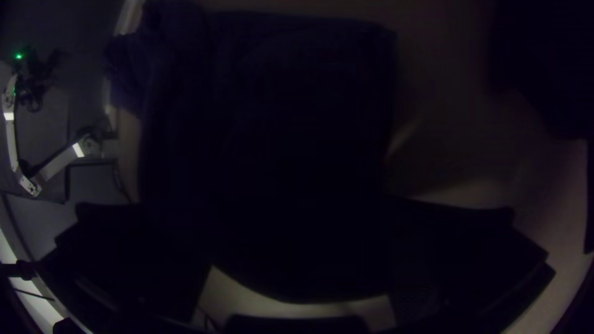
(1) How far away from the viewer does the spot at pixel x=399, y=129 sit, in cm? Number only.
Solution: 9.1
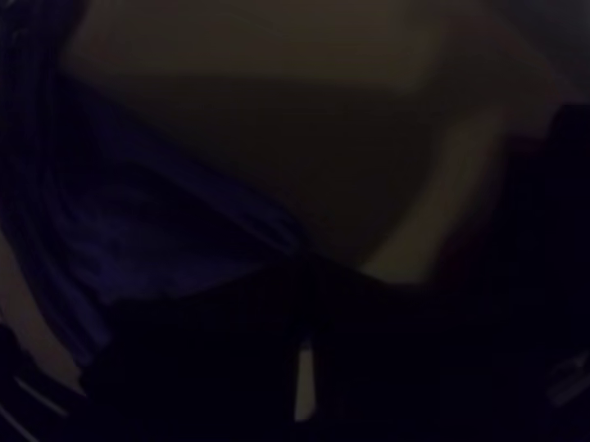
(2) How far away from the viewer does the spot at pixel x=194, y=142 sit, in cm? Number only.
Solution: 18.6
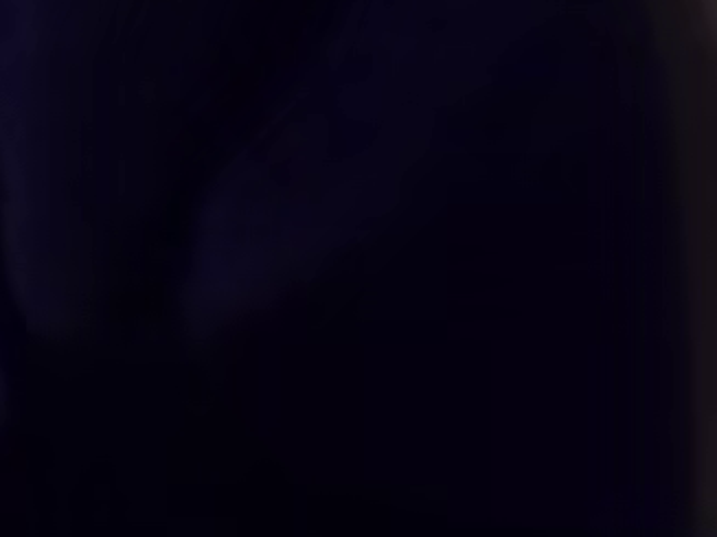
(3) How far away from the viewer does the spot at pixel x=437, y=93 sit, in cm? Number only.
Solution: 10.3
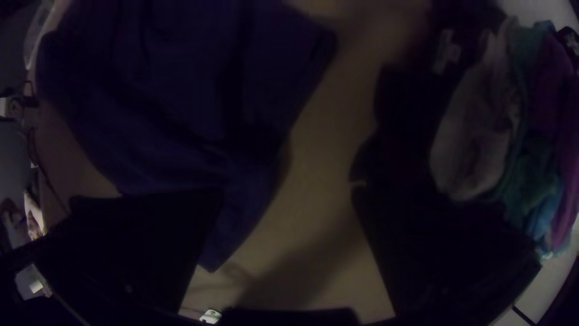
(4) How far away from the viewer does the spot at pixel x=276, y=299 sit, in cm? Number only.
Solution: 22.1
